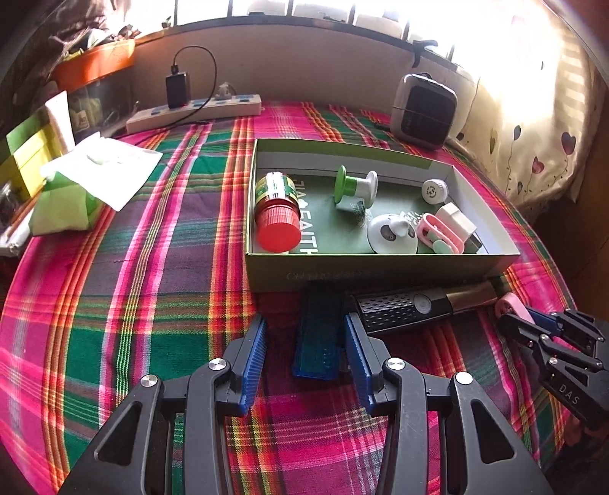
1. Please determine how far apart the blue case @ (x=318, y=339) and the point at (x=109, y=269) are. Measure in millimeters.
160 millimeters.
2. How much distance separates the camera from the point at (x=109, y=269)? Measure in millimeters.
132 millimeters.
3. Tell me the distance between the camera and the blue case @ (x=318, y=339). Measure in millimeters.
113 millimeters.
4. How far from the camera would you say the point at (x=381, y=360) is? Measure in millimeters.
80 millimeters.
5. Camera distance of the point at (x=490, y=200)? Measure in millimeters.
287 millimeters.
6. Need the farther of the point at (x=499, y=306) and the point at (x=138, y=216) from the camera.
The point at (x=138, y=216).
